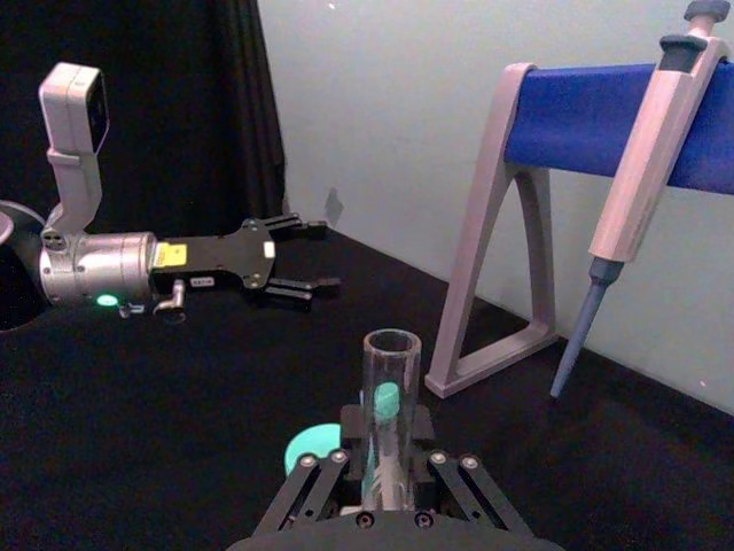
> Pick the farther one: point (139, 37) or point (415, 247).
point (139, 37)
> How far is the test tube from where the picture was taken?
13.2 cm
